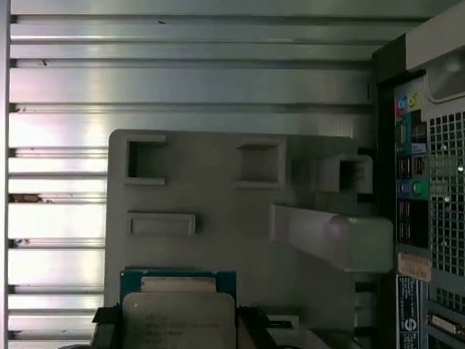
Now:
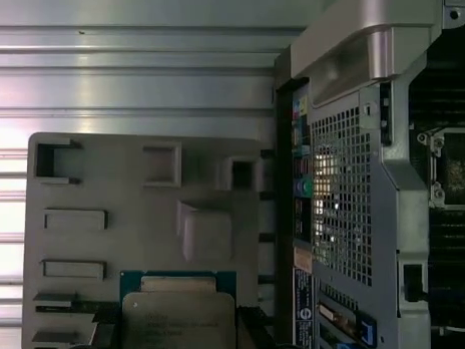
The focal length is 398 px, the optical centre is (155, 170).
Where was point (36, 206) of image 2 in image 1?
[118, 209]
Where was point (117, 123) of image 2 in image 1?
[198, 120]
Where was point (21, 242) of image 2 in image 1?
[100, 248]
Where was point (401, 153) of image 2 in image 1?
out of view
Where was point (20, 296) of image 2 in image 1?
[98, 306]
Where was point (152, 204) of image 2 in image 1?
[243, 206]
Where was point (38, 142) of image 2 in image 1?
[129, 140]
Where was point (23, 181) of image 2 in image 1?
[101, 181]
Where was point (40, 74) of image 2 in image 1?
[119, 67]
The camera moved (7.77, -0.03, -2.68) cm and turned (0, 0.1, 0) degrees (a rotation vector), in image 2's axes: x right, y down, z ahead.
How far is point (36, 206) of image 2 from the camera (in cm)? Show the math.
Match in image 1: (118, 209)
Lens distortion: small
With the camera's turn undone = (118, 209) rotated by (0, -0.1, 0) degrees = (117, 209)
Shift in x = 117 - 36 = 81 px
Pixels from centre = 117 - 155 = -38 px
Depth = (focal length × move right - pixels from centre × move ahead) / shift = (398 × 7.77 - (-38) × (-2.68)) / 81 = (3092.46 - 101.84) / 81 = 2990.62 / 81 = 36.9 cm
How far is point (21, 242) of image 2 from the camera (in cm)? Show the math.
Match in image 1: (100, 248)
Lens distortion: small
With the camera's turn undone = (100, 248) rotated by (0, -0.1, 0) degrees = (99, 248)
Shift in x = 99 - 21 = 78 px
Pixels from centre = 99 - 155 = -56 px
Depth = (focal length × move right - pixels from centre × move ahead) / shift = (398 × 7.77 - (-56) × (-2.68)) / 78 = (3092.46 - 150.08) / 78 = 2942.38 / 78 = 37.7 cm
